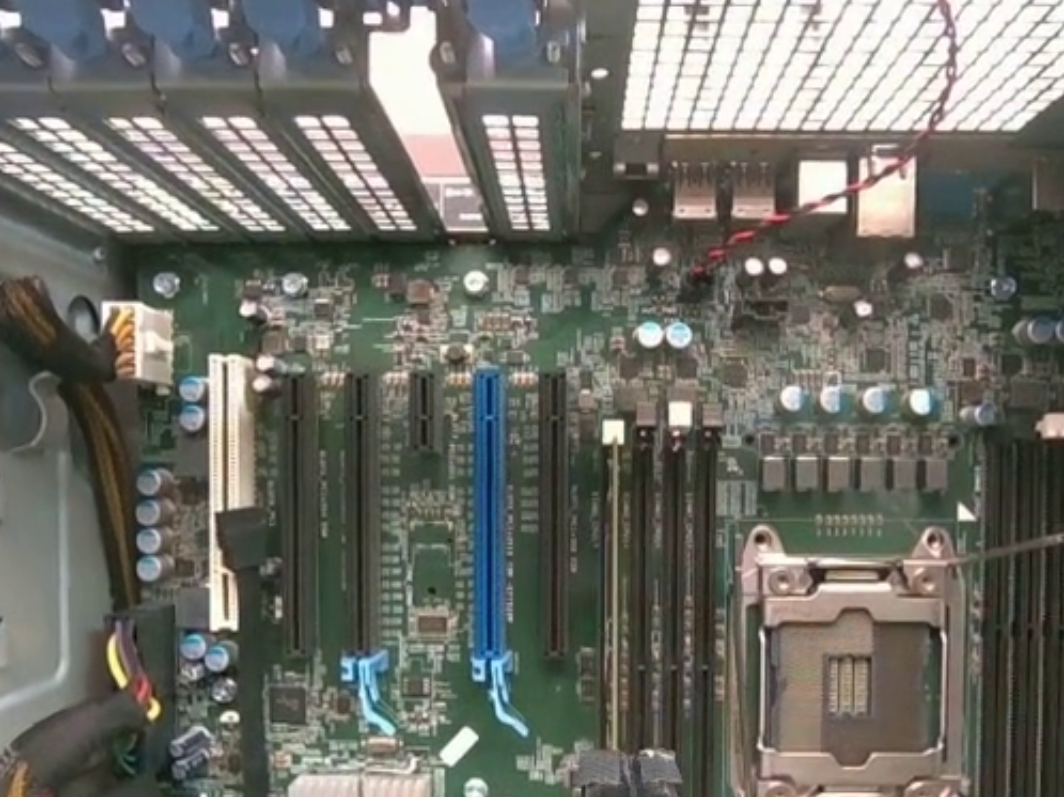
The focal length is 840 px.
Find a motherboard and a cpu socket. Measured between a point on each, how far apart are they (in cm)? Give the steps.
Motherboard: pixel (592, 496), depth ≈ 27.3 cm
Cpu socket: pixel (849, 667), depth ≈ 27.1 cm
Difference across the image ≈ 10.0 cm
Depth difference = 27.3 − 27.1 = 0.2 cm
Straight-line distance = √(difference across the image² + depth difference²) = √(10.0² + 0.2²) = 10.0 cm
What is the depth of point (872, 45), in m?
0.19
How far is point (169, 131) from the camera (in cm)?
18.3
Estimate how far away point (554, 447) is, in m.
0.27
